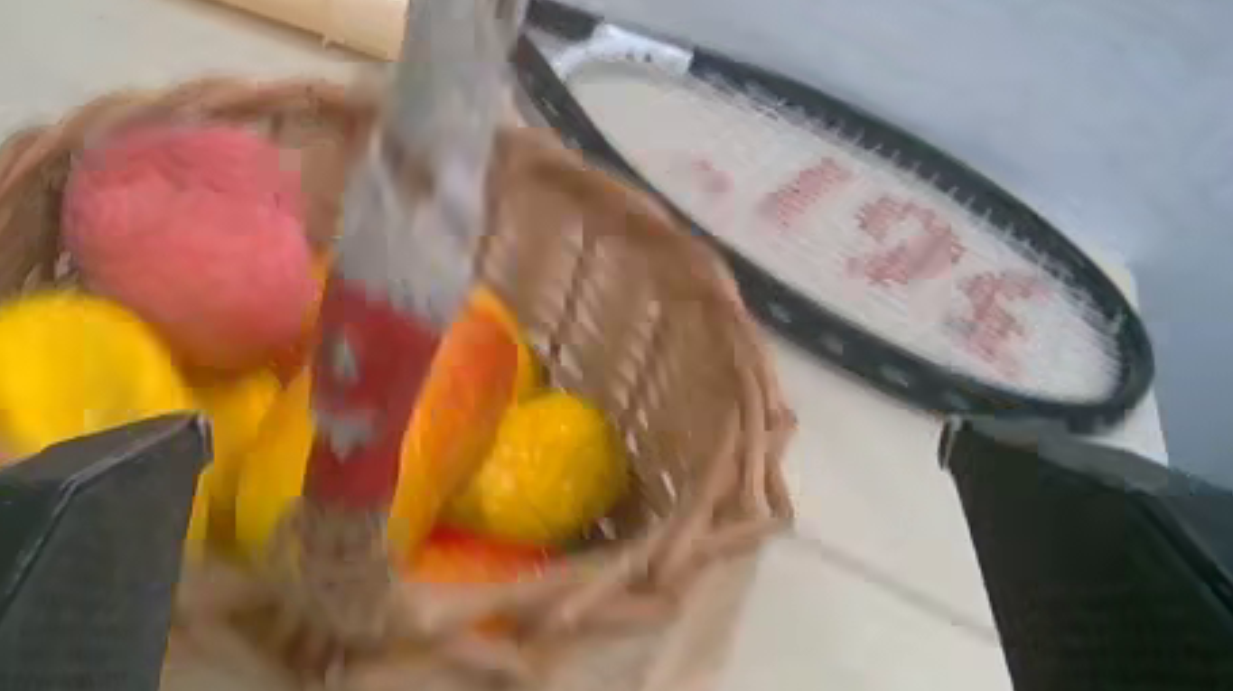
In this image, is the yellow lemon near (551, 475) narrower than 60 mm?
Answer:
yes
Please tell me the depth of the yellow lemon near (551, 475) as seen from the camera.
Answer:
I'd estimate 11.0 in.
